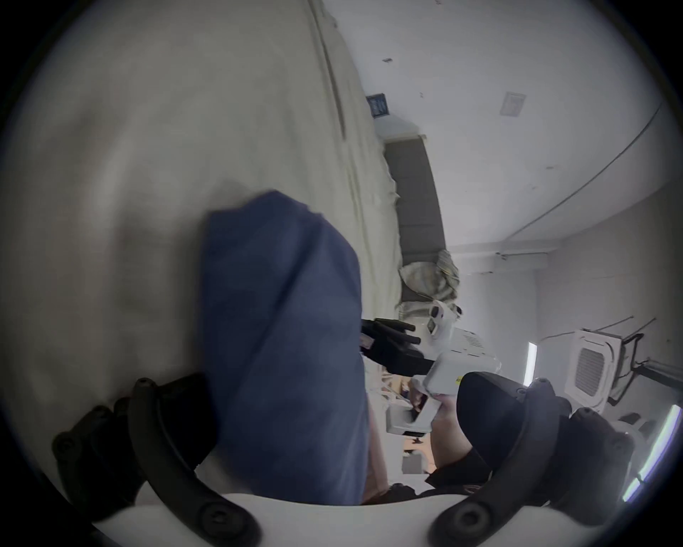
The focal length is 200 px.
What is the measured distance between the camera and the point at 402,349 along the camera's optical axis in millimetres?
212

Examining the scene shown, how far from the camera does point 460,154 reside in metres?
1.303

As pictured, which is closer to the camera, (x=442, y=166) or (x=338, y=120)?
(x=338, y=120)

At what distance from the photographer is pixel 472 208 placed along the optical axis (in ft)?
7.531

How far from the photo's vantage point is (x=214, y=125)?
62mm

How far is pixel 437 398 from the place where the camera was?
224 mm

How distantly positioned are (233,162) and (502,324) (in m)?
4.998

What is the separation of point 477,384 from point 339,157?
0.272 meters

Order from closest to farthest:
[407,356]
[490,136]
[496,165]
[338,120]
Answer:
[407,356] → [338,120] → [490,136] → [496,165]

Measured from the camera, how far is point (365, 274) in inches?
15.43

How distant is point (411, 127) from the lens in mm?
1082

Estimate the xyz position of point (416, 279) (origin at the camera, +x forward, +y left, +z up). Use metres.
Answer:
(0.963, -0.370, -0.024)

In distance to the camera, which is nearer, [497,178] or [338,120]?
[338,120]

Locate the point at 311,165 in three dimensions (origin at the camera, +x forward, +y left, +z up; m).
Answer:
(0.162, 0.027, 0.097)

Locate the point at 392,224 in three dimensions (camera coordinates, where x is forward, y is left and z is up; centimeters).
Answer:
(94.6, -24.5, 24.3)

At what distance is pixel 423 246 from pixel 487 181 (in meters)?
1.520

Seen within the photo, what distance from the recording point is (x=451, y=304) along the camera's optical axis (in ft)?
2.947

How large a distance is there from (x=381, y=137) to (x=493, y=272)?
4066mm

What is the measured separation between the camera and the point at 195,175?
6.0cm

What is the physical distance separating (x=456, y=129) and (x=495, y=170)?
2.588 ft

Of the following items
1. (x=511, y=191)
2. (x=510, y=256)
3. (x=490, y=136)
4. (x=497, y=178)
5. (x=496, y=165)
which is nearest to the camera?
(x=490, y=136)

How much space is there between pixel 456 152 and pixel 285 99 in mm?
1747

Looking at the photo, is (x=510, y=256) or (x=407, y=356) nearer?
(x=407, y=356)
